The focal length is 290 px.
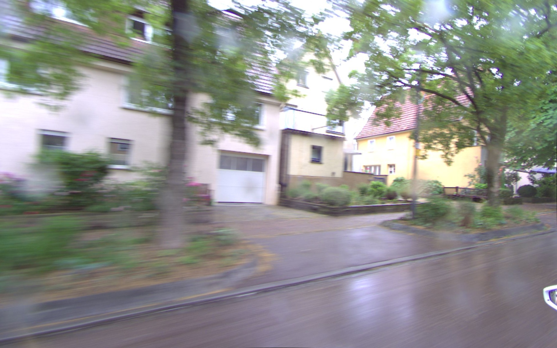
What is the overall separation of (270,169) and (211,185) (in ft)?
9.65

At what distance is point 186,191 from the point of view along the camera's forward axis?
5.04 m

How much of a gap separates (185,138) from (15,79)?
6.11 m

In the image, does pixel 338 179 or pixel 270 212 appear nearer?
pixel 270 212

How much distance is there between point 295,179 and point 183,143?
9.78 meters

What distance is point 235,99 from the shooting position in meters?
5.08

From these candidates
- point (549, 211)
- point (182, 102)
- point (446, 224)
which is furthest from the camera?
point (549, 211)

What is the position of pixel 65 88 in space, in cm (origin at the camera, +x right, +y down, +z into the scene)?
(-615, -242, 817)

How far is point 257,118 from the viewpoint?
5.89 meters

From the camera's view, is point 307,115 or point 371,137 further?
point 371,137

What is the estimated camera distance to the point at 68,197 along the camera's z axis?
748cm

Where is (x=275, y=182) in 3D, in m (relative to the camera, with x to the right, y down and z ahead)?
(-0.27, 0.30, 13.86)

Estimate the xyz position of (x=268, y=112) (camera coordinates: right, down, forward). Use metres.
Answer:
(-0.60, -2.91, 13.64)

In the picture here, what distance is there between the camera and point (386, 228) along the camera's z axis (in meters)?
7.88

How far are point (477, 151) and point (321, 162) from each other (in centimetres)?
1301

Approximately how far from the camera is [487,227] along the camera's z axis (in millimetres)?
7983

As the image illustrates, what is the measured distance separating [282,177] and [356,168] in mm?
8070

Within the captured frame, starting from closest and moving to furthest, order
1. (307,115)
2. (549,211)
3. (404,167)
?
1. (549,211)
2. (307,115)
3. (404,167)

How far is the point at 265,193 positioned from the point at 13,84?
9460 mm

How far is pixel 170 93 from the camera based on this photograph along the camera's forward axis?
444cm

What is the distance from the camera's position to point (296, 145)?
14.4 metres

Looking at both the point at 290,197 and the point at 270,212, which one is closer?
the point at 270,212

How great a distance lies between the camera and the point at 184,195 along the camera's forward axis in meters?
4.91
